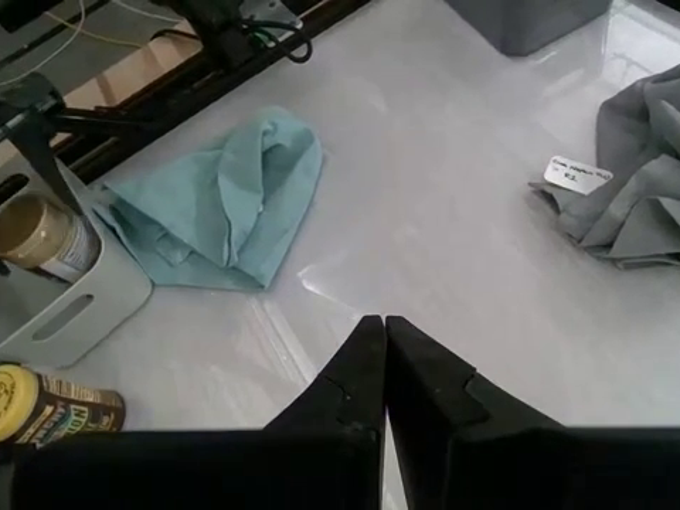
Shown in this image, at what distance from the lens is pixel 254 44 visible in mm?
546

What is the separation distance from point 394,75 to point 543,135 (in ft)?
0.57

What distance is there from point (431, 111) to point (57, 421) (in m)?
0.42

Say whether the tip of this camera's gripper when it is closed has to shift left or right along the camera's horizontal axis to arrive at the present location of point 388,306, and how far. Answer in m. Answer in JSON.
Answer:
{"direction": "right", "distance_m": 0.029}

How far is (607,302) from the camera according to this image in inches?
13.32

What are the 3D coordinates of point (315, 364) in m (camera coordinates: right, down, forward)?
(-0.020, 0.090, 0.376)

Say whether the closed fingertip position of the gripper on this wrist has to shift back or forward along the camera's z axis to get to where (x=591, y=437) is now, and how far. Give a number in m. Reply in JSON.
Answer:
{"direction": "back", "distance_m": 0.074}

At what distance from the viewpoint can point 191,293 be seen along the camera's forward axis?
438 mm

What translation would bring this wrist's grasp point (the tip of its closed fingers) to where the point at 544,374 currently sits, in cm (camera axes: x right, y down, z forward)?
(13.6, 6.8, 21.9)

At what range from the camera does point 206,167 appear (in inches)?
18.32

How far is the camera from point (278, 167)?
446 mm

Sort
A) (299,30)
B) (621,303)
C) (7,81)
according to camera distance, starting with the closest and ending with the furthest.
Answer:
(621,303) < (299,30) < (7,81)

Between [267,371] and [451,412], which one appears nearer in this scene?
[451,412]

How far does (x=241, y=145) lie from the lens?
0.43m

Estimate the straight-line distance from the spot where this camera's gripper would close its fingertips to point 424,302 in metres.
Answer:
0.27

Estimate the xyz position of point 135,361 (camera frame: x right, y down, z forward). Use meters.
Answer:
(-0.189, 0.099, 0.421)

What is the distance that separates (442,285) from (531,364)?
91mm

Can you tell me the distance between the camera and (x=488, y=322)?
35.5 centimetres

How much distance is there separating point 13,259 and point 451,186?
1.210 feet

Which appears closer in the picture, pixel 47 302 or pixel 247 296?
pixel 247 296

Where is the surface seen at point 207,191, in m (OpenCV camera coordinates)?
(-0.133, -0.063, 0.462)

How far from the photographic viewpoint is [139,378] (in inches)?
16.25

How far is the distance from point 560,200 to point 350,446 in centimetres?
37.6

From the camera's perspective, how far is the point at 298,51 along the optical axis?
557 millimetres

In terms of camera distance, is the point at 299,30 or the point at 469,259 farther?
the point at 299,30

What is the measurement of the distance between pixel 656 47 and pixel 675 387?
318mm

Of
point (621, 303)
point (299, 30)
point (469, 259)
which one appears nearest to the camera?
point (621, 303)
